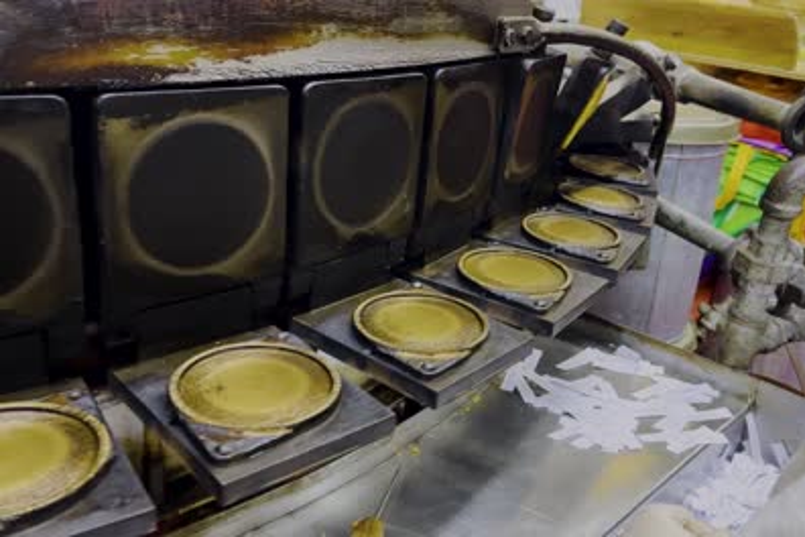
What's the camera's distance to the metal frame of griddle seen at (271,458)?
67.4 cm
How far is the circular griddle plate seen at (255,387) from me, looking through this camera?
73.4 cm
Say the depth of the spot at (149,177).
72.2 cm
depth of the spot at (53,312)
71.3 cm
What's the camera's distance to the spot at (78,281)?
71.5 cm
